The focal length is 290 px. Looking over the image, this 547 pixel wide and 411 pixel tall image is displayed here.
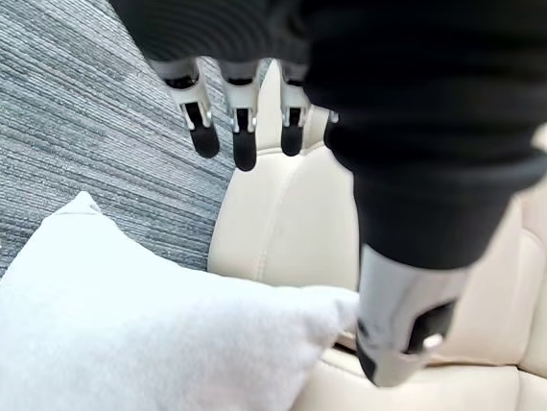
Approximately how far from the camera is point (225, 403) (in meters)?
0.163

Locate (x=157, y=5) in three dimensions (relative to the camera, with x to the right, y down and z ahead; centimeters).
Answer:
(-2.5, -4.3, 6.3)

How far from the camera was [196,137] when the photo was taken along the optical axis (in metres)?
0.160

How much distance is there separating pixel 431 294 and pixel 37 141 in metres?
0.462

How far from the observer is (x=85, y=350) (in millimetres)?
181

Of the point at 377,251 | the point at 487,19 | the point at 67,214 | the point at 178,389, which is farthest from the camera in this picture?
the point at 67,214

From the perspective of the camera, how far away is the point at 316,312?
18.0cm

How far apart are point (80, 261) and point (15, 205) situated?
177mm

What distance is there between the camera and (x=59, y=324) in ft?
0.671

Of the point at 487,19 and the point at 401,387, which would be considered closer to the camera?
the point at 487,19

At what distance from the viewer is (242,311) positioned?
17.7 cm

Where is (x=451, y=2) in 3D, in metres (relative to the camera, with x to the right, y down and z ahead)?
(0.026, -0.030, 0.043)

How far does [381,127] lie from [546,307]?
707 millimetres

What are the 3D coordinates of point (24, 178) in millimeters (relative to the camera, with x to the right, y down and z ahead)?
(-308, -34, 360)

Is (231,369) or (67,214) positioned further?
(67,214)

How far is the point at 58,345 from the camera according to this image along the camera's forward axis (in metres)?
0.194

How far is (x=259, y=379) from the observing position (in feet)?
0.554

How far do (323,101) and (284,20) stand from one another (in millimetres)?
18

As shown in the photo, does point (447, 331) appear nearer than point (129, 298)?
Yes

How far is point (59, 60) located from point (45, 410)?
406 mm

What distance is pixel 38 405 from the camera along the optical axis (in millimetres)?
180

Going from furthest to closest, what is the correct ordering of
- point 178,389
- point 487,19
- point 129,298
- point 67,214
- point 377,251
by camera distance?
point 67,214 > point 129,298 > point 178,389 > point 377,251 > point 487,19

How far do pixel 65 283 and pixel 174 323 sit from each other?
12.4 centimetres
